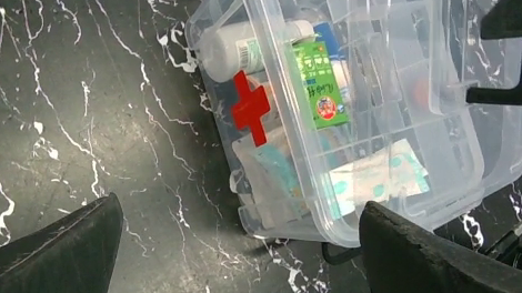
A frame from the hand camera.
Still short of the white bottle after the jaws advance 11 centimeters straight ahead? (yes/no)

Yes

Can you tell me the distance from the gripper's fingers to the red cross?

17.8 centimeters

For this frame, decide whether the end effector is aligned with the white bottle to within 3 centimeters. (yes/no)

No

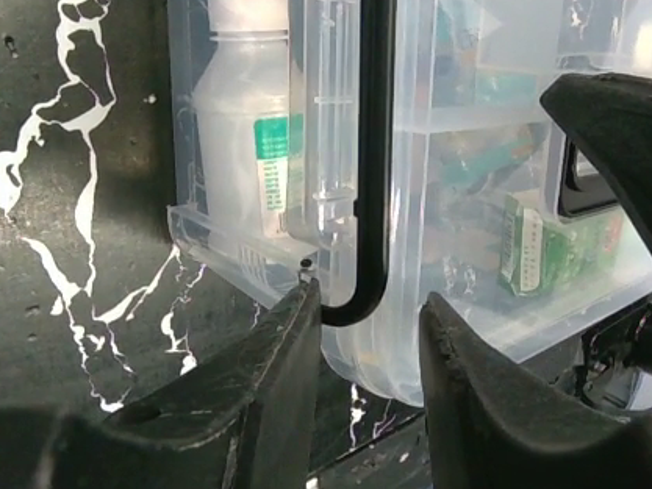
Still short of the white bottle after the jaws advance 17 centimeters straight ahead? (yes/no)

No

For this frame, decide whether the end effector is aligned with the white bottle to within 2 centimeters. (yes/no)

No

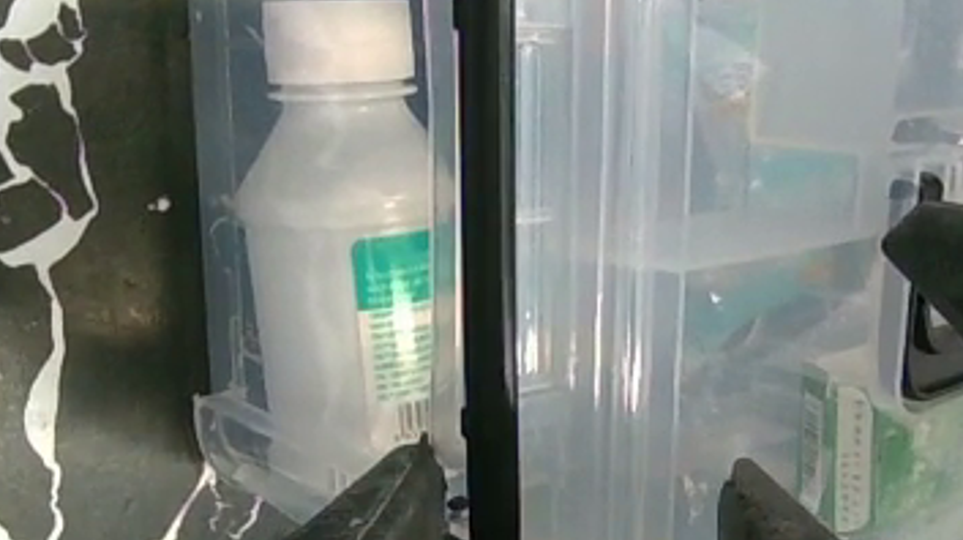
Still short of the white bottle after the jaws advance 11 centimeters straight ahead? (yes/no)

No

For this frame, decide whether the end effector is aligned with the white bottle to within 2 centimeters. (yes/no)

No

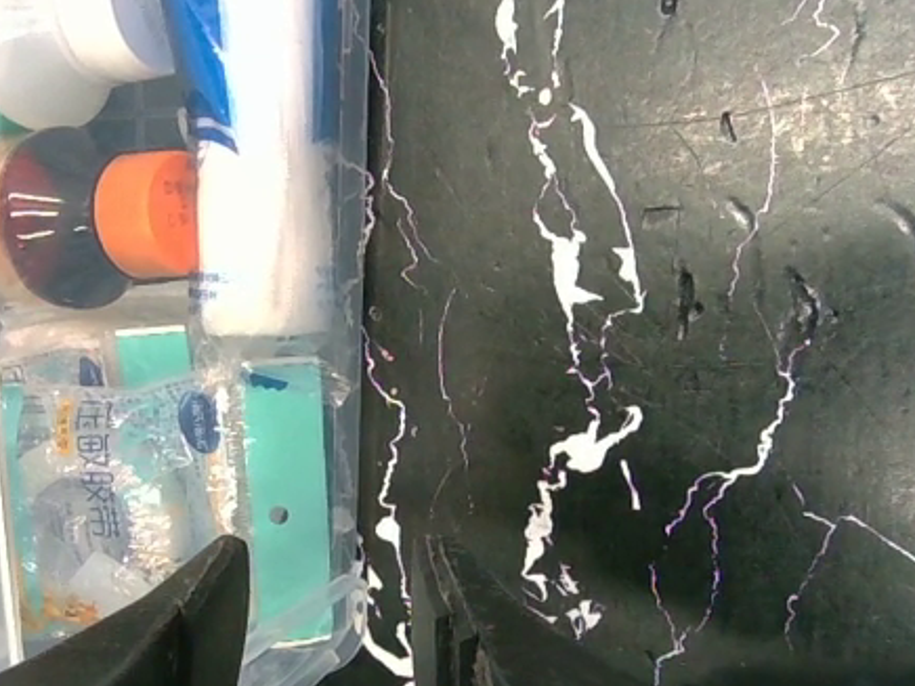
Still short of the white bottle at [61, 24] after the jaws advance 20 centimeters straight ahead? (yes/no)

No

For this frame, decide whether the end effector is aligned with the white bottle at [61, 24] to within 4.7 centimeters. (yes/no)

No

